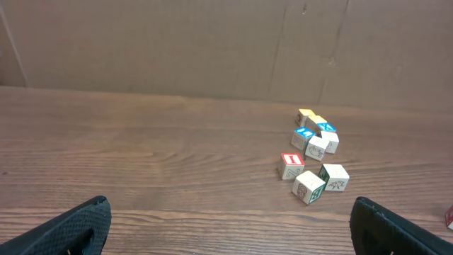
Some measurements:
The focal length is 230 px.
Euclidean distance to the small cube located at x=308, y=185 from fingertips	0.250 m
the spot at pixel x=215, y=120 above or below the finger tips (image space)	above
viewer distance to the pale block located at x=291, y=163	0.350 m
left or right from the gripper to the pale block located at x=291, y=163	right
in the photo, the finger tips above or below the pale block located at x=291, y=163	below
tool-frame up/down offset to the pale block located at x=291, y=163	down 0.130 m
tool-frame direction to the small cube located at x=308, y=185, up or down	down
